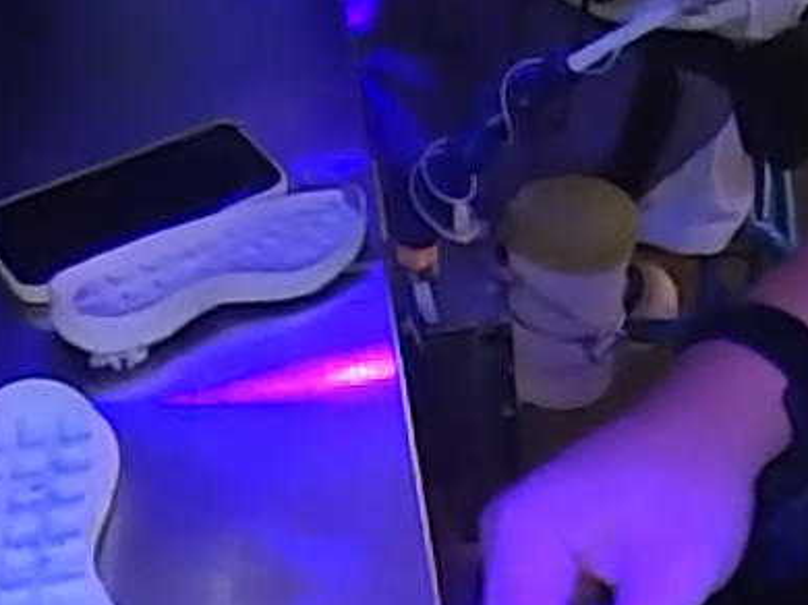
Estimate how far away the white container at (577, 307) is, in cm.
75.3
